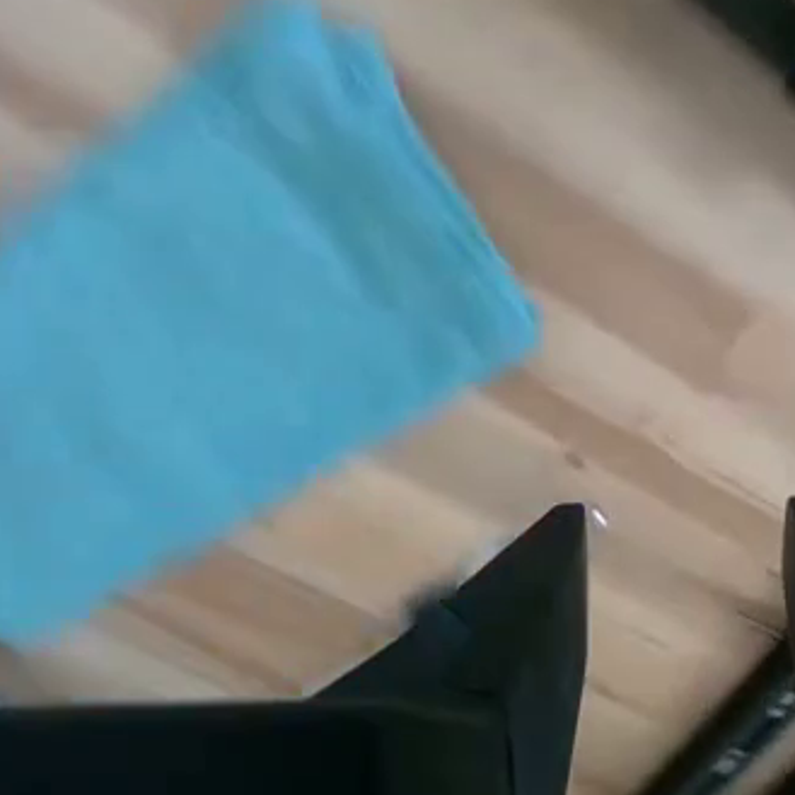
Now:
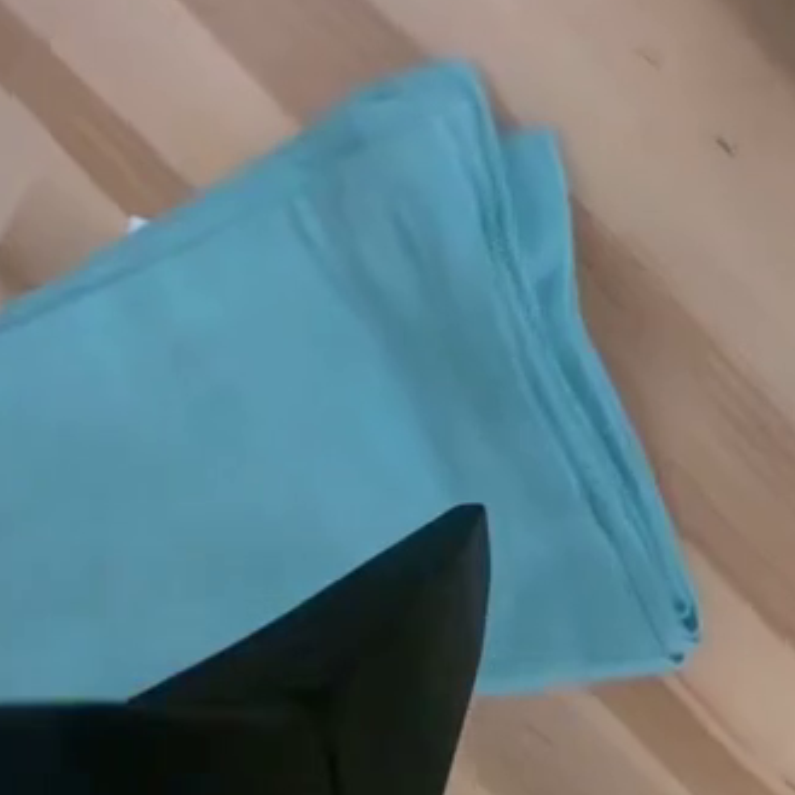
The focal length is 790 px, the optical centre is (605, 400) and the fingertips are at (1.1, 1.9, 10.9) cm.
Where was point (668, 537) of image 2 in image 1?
[507, 265]
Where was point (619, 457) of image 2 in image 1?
[468, 218]
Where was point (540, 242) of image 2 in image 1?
[379, 86]
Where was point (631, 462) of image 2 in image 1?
[476, 220]
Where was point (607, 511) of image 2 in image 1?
[475, 259]
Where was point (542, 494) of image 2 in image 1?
[428, 257]
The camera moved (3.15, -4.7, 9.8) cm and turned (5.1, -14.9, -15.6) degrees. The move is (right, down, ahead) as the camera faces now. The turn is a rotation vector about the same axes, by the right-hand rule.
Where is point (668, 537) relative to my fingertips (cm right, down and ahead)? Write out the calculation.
Match in image 1: (507, 265)
Lens distortion: small
Corrected for the turn = (507, 265) rotated by (-5.1, 14.9, 15.6) degrees = (742, 342)
Disparity in y = 342 - 537 = -195 px
Pixels from centre = 342 - 400 = -58 px
Depth = (focal length * move down - pixels from centre * move ahead) / disparity = (790 * (-4.7) - (-58) * 9.8) / (-195) = (-3713 - (-568.4)) / (-195) = -3144.6 / (-195) = 16.1 cm
Right of the camera = (x - centre x) * depth / focal length = (668 - 605) * 16.1 / 790 = 1.3 cm
Down from the camera = (y - centre y) * depth / focal length = (537 - 400) * 16.1 / 790 = 2.8 cm
Offset = (right, down, depth) - fingertips = (1.3, 2.8, 16.1) - (1.1, 1.9, 10.9) = (0.2, 0.9, 5.2) cm
If I closed now, would that point be between the fingertips? no
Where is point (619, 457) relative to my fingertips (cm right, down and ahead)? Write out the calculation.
Match in image 1: (468, 218)
Lens distortion: small
Corrected for the turn = (468, 218) rotated by (-5.1, 14.9, 15.6) degrees = (717, 289)
Disparity in y = 289 - 457 = -168 px
Pixels from centre = 289 - 400 = -111 px
Depth = (focal length * move down - pixels from centre * move ahead) / disparity = (790 * (-4.7) - (-111) * 9.8) / (-168) = (-3713 - (-1087.8)) / (-168) = -2625.2 / (-168) = 15.6 cm
Right of the camera = (x - centre x) * depth / focal length = (619 - 605) * 15.6 / 790 = 0.3 cm
Down from the camera = (y - centre y) * depth / focal length = (457 - 400) * 15.6 / 790 = 1.1 cm
Offset = (right, down, depth) - fingertips = (0.3, 1.1, 15.6) - (1.1, 1.9, 10.9) = (-0.8, -0.8, 4.7) cm
If I closed now, would that point be between the fingertips? no
